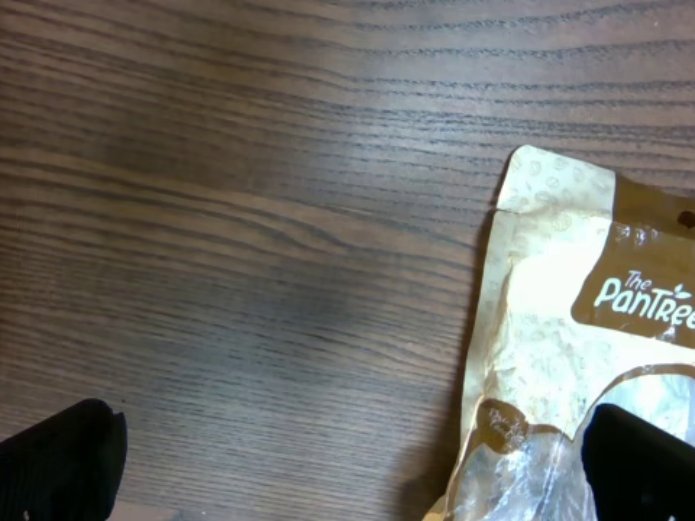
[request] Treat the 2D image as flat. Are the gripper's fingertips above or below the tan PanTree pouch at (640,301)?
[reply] The gripper's fingertips appear below the tan PanTree pouch at (640,301) in the 2D image.
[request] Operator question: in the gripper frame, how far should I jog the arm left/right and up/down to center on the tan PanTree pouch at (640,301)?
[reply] It's 0.125m to the right and 0.028m down.
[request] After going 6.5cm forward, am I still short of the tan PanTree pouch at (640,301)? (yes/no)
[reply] Yes
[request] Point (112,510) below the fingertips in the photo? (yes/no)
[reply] Yes.
